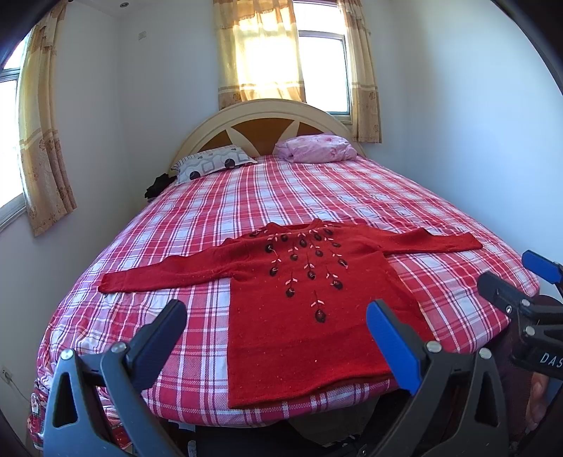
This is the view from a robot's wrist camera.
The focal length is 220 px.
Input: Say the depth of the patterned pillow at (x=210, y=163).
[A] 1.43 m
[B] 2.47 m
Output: A
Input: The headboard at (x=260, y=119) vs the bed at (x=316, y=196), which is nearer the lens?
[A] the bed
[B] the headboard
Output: A
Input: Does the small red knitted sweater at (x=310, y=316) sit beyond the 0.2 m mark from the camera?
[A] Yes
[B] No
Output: A
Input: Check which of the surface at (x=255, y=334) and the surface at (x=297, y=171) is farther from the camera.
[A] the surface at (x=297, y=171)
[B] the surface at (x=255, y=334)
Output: A
